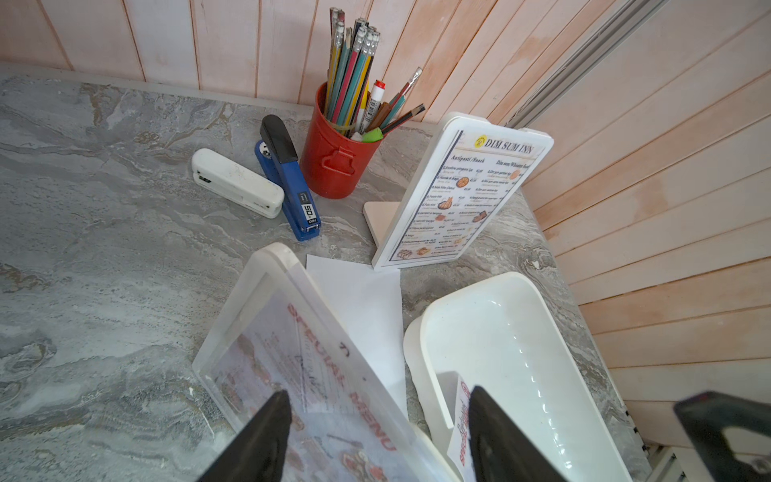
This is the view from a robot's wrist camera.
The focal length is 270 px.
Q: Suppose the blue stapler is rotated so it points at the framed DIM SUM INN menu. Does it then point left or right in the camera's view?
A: Right
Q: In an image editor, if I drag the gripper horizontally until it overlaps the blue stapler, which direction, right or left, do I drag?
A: Left
